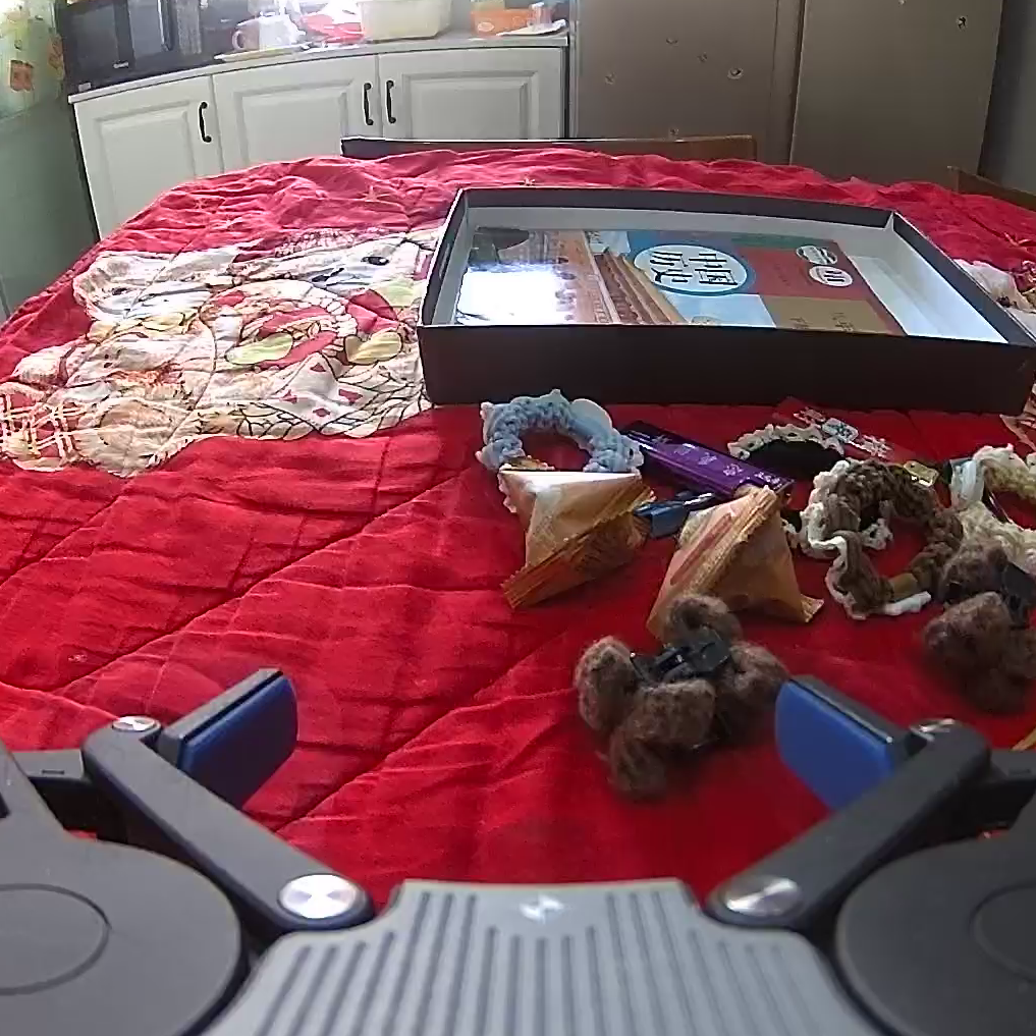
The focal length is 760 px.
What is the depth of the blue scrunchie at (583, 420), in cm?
31.5
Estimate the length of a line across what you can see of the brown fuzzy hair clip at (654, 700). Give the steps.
Physical size ≈ 4.9 cm
Edge pixels: (598, 738), (743, 642)
Size in the image = √((743 - 598)² + (738 - 642)²) = 174 px
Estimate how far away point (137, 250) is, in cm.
52.8
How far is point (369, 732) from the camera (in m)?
0.213
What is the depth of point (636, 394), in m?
0.347
